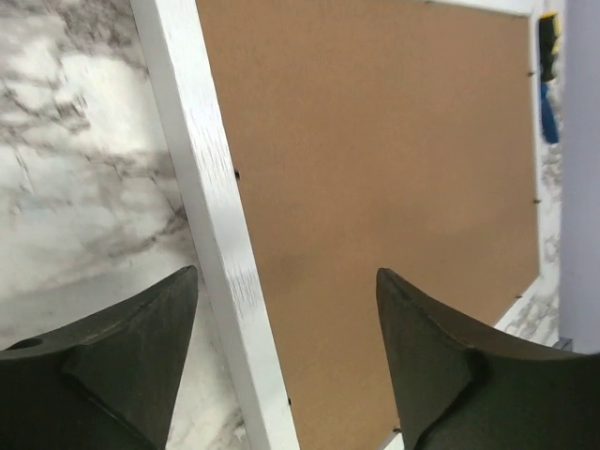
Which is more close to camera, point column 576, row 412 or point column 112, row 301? Point column 576, row 412.
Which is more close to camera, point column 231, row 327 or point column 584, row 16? Point column 231, row 327.
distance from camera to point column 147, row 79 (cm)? 16.7cm or so.
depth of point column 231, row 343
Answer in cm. 19.2cm.
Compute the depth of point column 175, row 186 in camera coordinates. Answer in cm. Its depth is about 17.9cm.
